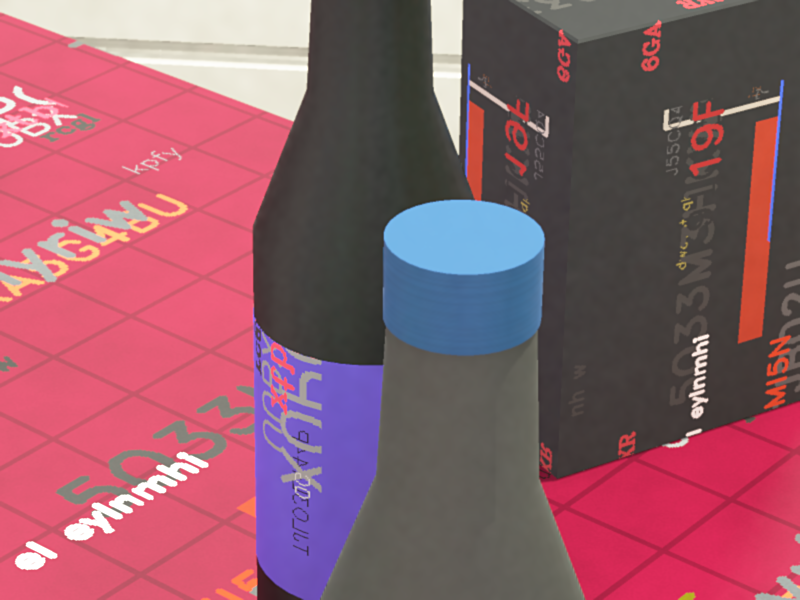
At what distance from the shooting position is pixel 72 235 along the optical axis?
1.029 m

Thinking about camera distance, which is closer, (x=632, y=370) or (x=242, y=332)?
(x=632, y=370)

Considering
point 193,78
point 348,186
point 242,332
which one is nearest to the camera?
point 348,186

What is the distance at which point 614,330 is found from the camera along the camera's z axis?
0.875 meters

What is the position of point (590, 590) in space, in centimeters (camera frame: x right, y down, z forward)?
(5.6, 8.5, 83.8)

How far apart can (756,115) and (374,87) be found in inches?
7.96

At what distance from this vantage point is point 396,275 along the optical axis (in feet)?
1.738

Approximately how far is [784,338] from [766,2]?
0.398ft

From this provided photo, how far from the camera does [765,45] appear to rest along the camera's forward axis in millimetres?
858

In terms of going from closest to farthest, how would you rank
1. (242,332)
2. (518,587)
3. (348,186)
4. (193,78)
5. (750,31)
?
1. (518,587)
2. (348,186)
3. (750,31)
4. (242,332)
5. (193,78)

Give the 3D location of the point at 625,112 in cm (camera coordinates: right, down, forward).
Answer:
(6.6, -5.5, 84.0)

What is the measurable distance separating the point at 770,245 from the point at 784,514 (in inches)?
3.34

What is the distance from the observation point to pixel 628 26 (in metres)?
0.828

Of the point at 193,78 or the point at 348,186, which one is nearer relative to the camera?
the point at 348,186

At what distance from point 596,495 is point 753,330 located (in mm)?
76

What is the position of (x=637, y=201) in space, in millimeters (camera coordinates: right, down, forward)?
(71, -29, 857)

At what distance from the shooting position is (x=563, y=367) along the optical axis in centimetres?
87.1

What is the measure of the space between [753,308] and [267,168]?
0.799 feet

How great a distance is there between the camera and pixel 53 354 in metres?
0.954

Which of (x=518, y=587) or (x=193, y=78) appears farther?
(x=193, y=78)

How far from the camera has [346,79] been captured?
27.62 inches

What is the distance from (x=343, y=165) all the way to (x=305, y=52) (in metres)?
0.943

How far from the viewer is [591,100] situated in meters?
0.831
